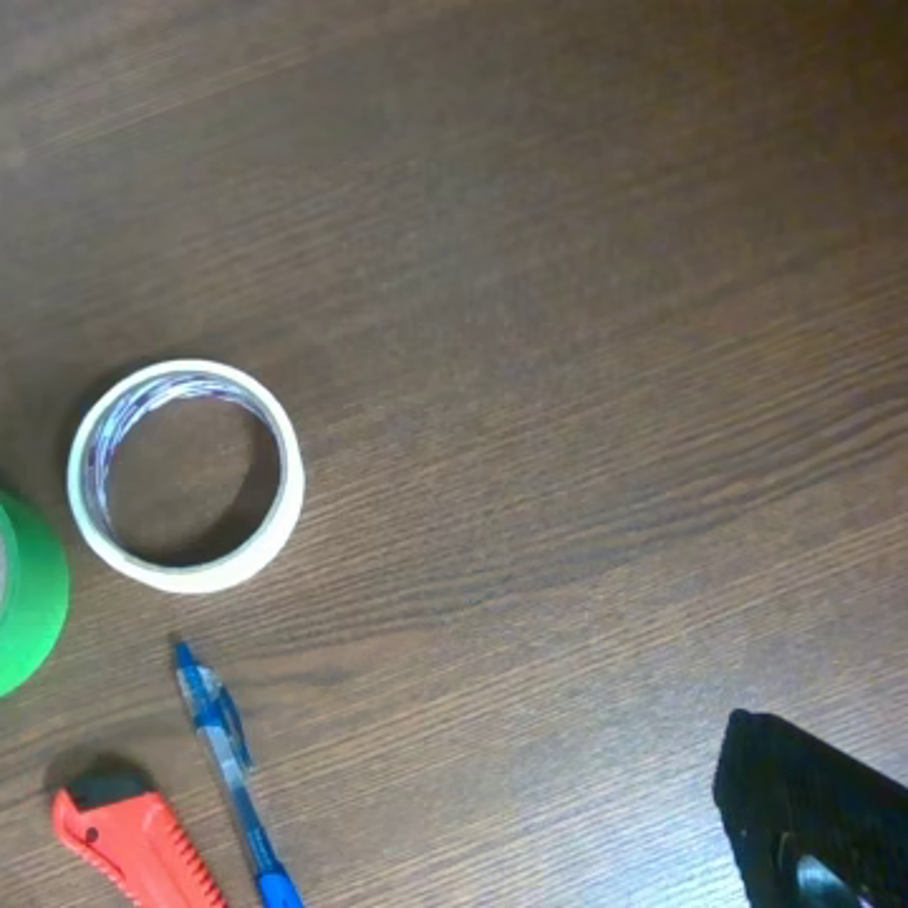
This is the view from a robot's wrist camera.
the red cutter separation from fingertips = 0.231 meters
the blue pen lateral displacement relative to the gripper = 0.050 meters to the left
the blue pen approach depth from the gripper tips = 0.170 meters
